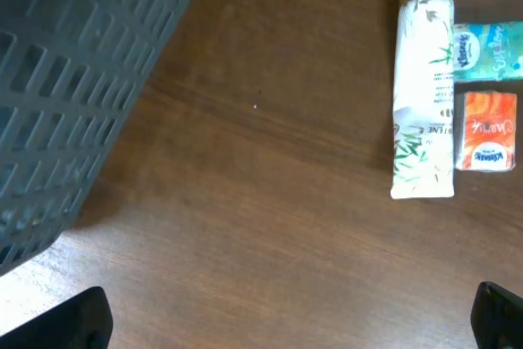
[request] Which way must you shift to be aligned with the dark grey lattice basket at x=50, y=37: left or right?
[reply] Left.
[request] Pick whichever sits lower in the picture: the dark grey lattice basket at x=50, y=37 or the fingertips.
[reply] The fingertips.
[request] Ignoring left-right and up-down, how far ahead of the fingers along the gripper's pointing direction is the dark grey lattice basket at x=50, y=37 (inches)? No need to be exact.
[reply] 6 in.
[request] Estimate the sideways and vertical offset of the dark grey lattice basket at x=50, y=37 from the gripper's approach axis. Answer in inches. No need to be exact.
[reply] Left by 5 in / up by 2 in.
